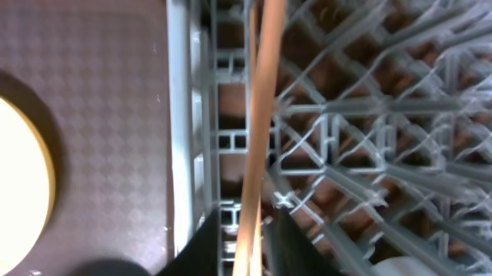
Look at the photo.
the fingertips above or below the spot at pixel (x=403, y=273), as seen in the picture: above
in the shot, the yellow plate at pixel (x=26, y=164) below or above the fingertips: above
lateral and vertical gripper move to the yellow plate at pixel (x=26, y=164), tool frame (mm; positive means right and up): (-193, -42)
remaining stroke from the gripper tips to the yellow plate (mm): 116
